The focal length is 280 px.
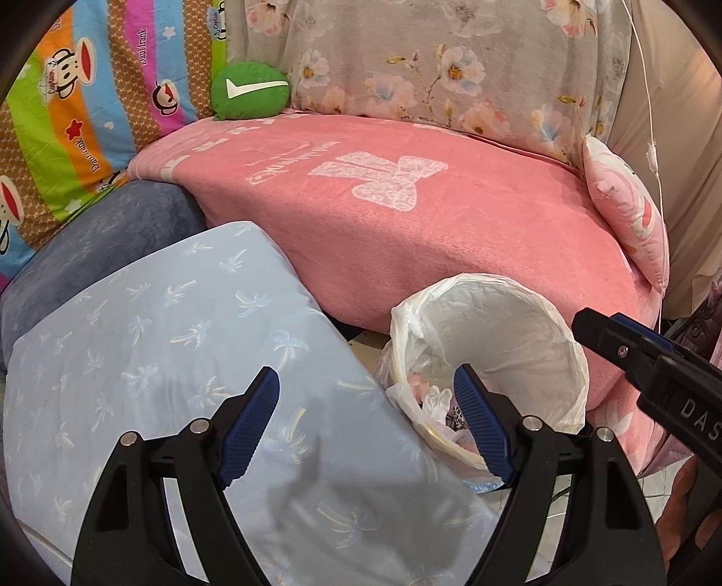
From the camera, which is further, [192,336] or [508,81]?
[508,81]

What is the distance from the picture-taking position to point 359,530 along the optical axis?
0.159 metres

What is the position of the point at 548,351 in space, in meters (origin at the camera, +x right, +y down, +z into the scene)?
(0.248, 0.077, 0.316)

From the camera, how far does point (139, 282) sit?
322mm

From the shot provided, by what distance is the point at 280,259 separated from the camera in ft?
1.248

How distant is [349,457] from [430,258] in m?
0.278

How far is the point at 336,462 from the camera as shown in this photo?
0.652 feet

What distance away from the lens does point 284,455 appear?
19.9 cm

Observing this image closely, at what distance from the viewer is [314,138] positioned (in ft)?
2.159

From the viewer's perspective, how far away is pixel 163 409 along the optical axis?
0.207 m

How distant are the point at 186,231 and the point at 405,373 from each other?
70.4 centimetres

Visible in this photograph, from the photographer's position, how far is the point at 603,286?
326 millimetres

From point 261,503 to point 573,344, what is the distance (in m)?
0.378

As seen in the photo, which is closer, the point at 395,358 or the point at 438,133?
the point at 395,358

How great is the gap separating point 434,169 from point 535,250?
285 mm

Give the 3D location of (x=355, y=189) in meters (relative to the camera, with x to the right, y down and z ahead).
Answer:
(-0.020, -0.173, 0.430)

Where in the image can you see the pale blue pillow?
(149,343)

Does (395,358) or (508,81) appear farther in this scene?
(508,81)
